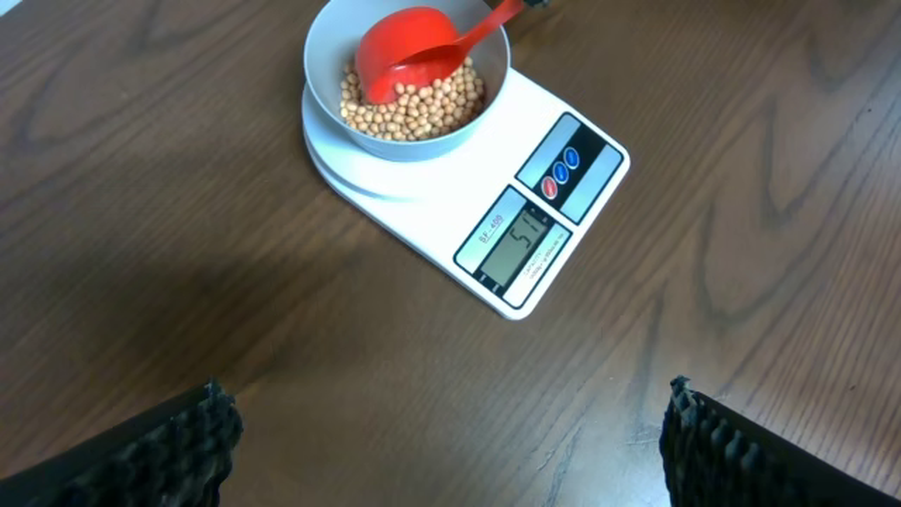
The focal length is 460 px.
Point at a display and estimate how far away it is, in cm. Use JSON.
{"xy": [521, 240], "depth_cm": 30.8}
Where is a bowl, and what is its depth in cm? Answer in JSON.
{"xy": [330, 54], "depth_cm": 28.4}
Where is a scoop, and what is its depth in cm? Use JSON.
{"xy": [414, 49], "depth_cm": 24.5}
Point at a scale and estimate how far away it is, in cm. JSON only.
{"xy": [493, 206], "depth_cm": 30.9}
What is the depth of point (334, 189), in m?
0.329
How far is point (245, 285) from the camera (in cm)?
30.8
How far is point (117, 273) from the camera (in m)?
0.306
